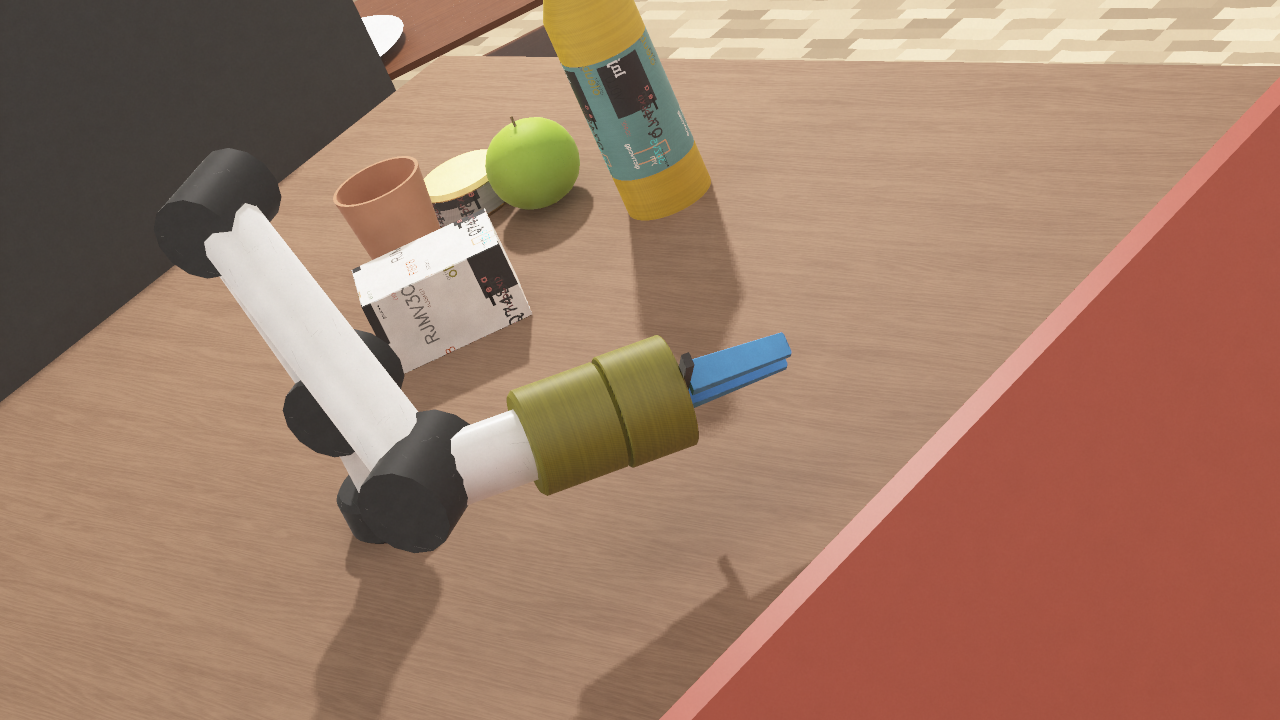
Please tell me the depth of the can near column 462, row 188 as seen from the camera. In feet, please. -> 8.2 feet
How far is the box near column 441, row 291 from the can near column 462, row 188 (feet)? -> 0.8 feet
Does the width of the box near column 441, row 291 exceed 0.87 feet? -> no
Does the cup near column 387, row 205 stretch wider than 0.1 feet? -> yes
